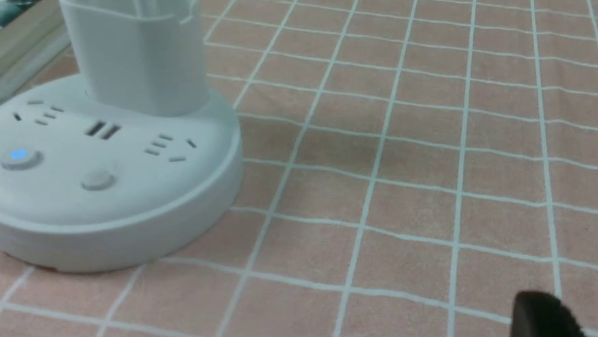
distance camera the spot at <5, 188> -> From the lens, the spot at <5, 188> is about 293 millimeters away.
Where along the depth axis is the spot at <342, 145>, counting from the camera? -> Seen from the camera, the spot at <342, 145> lies at a depth of 367 millimeters.
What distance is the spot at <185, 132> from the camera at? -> The spot at <185, 132> sits 324 millimeters from the camera.
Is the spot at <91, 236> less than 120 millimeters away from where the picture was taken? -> No.
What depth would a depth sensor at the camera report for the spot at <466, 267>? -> The estimated depth of the spot at <466, 267> from the camera is 292 millimeters.
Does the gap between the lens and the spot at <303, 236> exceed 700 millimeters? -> No.
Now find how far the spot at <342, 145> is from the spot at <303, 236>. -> A string stretched from the spot at <303, 236> to the spot at <342, 145> would measure 79 millimeters.
